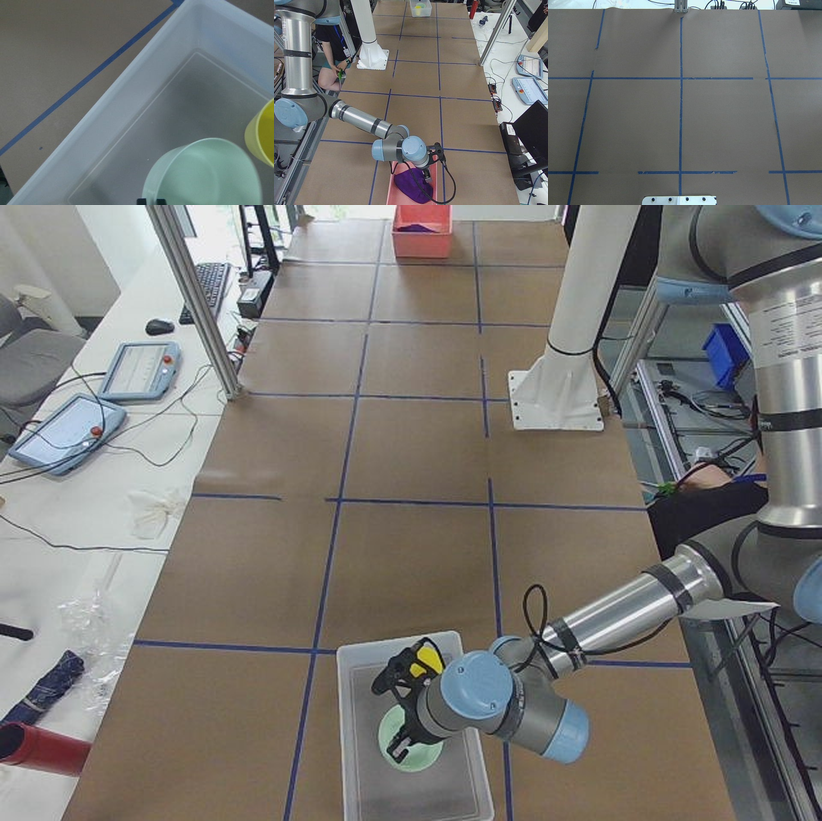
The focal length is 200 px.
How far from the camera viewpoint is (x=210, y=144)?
204 millimetres

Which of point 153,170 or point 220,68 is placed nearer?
point 153,170

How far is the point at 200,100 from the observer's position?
27.6 centimetres

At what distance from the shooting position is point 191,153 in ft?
0.72

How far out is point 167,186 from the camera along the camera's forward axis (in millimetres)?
217

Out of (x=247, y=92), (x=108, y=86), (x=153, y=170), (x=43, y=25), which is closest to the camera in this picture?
(x=153, y=170)

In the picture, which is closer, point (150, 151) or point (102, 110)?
point (102, 110)

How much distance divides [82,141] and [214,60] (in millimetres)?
210

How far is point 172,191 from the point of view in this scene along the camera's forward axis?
21.9cm

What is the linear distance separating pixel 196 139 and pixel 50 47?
0.976 ft

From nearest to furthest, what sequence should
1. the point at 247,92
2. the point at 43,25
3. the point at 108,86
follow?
the point at 247,92 < the point at 108,86 < the point at 43,25

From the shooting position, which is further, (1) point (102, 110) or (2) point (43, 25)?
(2) point (43, 25)

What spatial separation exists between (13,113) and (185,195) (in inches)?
12.35

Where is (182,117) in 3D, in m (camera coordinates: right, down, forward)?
(0.063, 0.019, 0.277)

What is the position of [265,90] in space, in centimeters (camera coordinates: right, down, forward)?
(16.6, -1.7, 25.8)

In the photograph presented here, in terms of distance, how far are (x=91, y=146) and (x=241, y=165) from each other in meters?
0.18

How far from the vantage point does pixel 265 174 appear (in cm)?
23.9

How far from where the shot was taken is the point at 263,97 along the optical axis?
0.26m

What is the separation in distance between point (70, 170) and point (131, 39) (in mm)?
217

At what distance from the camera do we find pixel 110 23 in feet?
1.12

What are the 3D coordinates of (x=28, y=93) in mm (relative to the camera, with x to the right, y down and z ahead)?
(-192, -18, 351)

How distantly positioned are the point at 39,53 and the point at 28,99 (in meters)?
0.09

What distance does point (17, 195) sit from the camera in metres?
0.21
